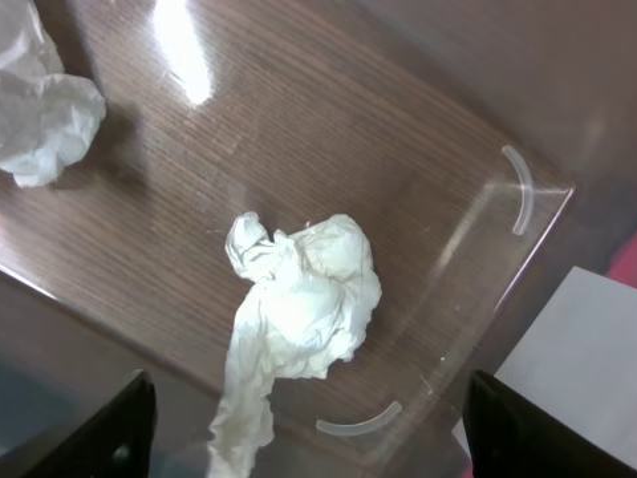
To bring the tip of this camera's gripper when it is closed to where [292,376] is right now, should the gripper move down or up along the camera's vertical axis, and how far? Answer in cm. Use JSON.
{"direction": "down", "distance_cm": 1.9}

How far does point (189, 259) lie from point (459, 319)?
0.388 ft

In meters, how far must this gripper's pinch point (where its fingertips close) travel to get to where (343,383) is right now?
0.098

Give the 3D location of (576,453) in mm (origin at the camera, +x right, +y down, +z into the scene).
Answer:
(36, 30, 60)

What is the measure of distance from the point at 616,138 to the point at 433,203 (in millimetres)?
85

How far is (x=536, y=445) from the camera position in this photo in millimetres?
67

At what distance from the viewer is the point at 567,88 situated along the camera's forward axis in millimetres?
180

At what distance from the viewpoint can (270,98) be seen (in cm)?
16.9

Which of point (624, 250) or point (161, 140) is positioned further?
point (624, 250)

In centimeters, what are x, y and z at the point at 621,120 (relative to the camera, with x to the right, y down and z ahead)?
(13.0, -5.1, 18.4)

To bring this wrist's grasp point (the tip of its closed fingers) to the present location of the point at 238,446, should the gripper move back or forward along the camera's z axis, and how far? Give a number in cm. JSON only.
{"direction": "forward", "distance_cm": 4.0}

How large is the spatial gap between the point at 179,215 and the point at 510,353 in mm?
143

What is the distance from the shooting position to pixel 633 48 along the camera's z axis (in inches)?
7.16

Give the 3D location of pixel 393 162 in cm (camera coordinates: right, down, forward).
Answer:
(3.0, -3.1, 17.7)

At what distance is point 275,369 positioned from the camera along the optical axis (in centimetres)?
16.0

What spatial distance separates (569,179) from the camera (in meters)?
0.185

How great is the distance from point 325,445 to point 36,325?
0.132 m

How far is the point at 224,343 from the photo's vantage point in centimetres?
18.0

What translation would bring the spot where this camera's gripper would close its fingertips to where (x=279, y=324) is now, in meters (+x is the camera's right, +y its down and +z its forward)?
(-0.011, -0.005, 0.052)

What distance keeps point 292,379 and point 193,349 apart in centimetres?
4.4

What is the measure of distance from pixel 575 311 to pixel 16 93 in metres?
0.194

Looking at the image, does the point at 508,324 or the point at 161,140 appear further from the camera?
the point at 508,324

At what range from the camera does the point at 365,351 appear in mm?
187

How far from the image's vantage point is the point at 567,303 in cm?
16.0

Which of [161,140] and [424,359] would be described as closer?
[161,140]
